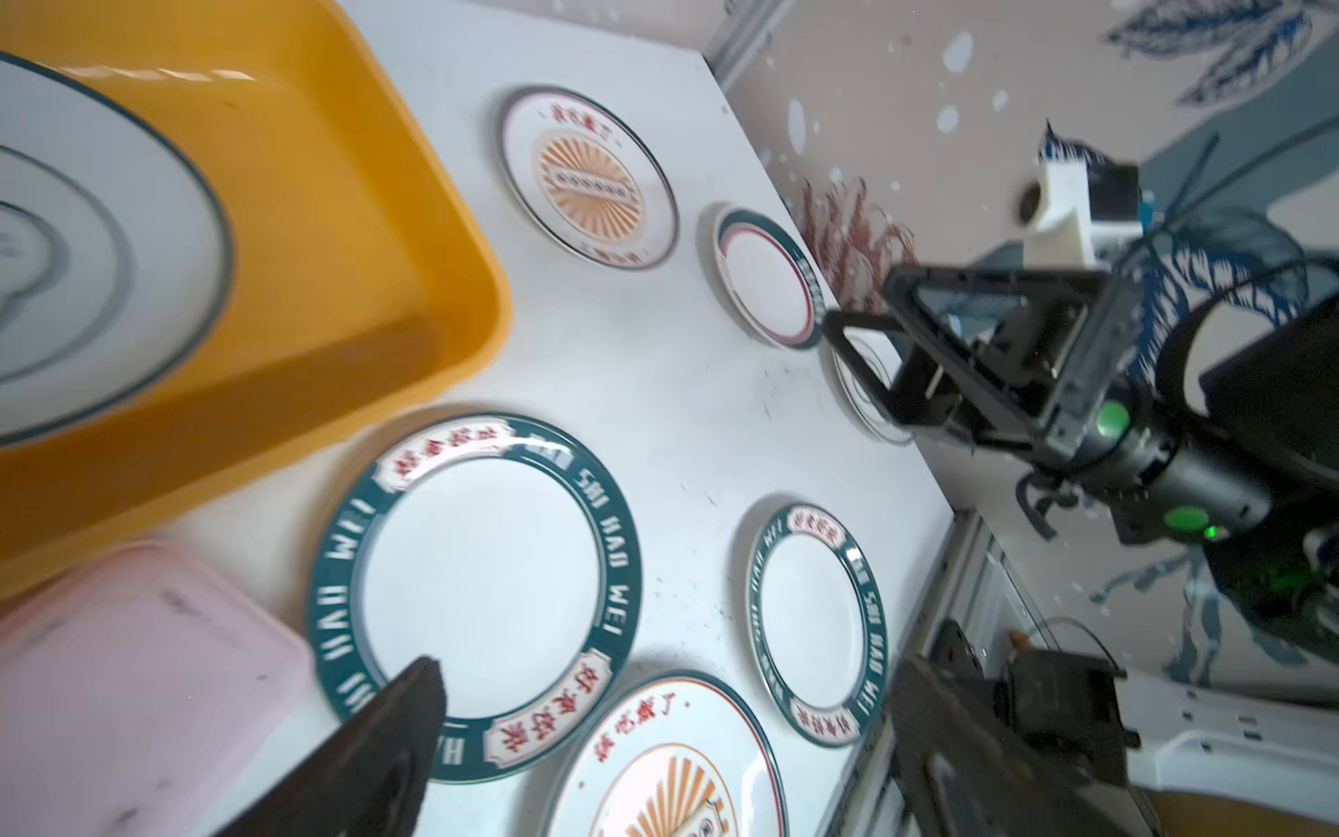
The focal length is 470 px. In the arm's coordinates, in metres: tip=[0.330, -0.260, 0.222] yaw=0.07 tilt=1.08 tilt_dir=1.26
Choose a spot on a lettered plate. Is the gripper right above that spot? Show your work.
Lettered plate: at (671, 768)
Spot straight below the gripper: (434, 682)
Offset right in the image ≈ 0.148 m
Offset up in the image ≈ -0.046 m
Image right, in the arm's axes = (cos(yaw), sin(yaw)) = (cos(0.07), sin(0.07)) = (0.998, 0.070)
Image up, in the arm's axes = (-sin(yaw), cos(yaw)) = (-0.070, 0.998)
Move = offset right * image right + offset up * image up = 0.148 * (0.998, 0.070) + (-0.046) * (-0.070, 0.998) = (0.151, -0.036) m
Target = tip + move = (0.330, -0.260) + (0.151, -0.036) = (0.481, -0.296) m
Distance to move = sqrt(0.151^2 + (-0.036)^2) = 0.155 m
Lined up (within 0.02 m)? 0.155 >= 0.02, so no
